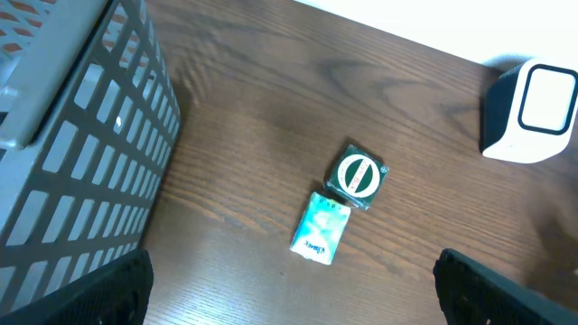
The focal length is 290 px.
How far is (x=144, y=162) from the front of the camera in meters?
0.280

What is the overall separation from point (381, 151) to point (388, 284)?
179 mm

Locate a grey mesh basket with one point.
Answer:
(72, 144)

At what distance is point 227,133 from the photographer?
0.400 metres

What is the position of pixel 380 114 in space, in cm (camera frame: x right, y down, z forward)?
(13.1, -7.1, 43.1)

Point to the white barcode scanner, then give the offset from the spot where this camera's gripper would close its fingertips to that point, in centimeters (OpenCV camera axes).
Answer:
[533,110], offset (31.2, -10.1, 27.8)

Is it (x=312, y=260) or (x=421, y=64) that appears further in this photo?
(x=421, y=64)

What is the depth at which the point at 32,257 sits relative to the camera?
149 millimetres

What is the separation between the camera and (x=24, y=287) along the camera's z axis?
150 millimetres

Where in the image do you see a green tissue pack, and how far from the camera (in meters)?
[322,228], 0.351 meters

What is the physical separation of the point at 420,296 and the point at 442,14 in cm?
38.4

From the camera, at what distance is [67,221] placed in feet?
0.562

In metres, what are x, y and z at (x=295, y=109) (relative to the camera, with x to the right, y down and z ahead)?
(0.006, -0.076, 0.418)

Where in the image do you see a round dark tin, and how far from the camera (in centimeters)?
(359, 173), 37.7 centimeters

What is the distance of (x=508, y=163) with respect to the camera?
0.434 metres

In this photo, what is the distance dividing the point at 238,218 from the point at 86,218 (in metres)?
0.196

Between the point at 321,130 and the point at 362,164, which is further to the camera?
the point at 321,130

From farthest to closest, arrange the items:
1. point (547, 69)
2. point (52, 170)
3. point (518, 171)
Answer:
point (518, 171) → point (547, 69) → point (52, 170)

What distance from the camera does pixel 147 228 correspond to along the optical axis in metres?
0.361

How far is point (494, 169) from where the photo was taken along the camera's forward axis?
1.411 feet

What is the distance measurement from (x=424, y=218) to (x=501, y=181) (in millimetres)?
138
